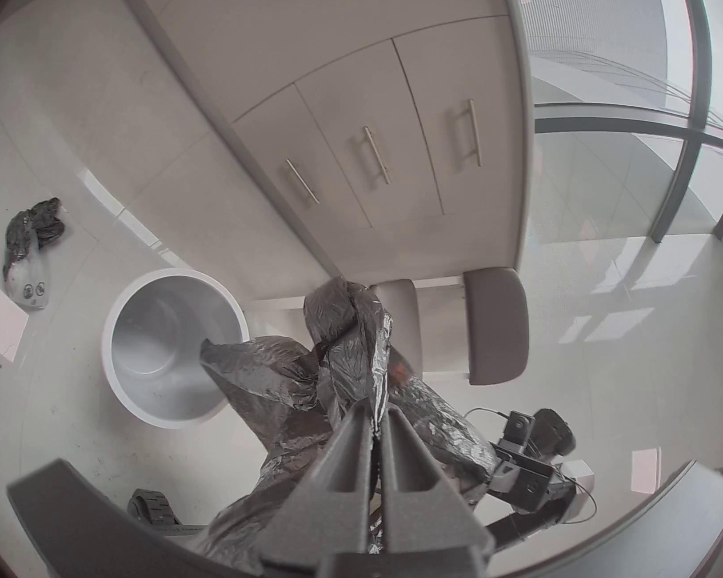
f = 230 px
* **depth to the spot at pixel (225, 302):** 14.1 in
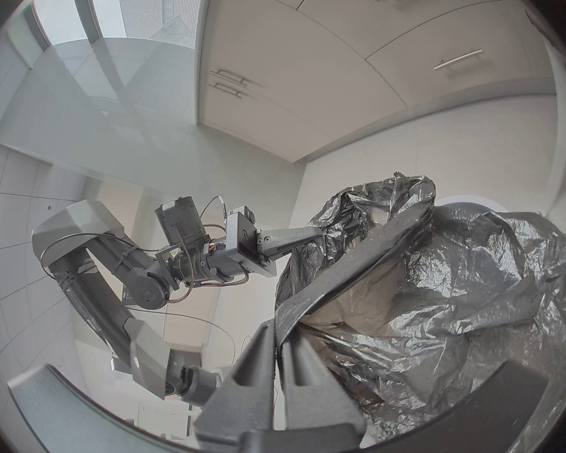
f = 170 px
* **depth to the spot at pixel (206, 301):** 90.9 in
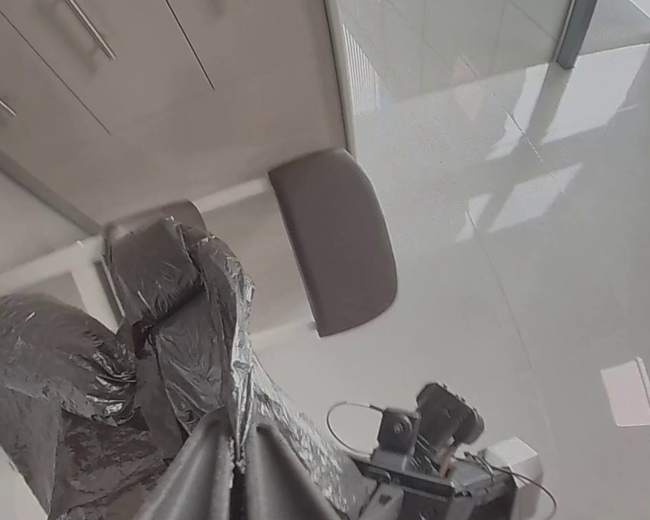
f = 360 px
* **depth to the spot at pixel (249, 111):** 24.8 in
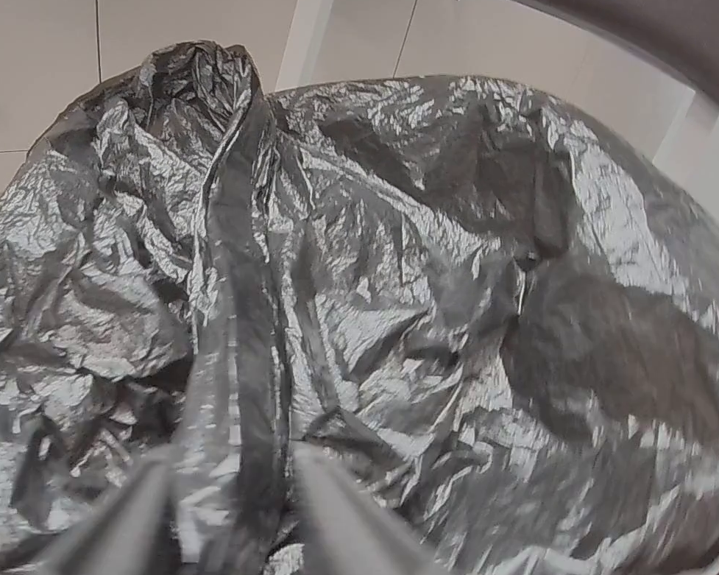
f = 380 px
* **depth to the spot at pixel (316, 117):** 8.2 in
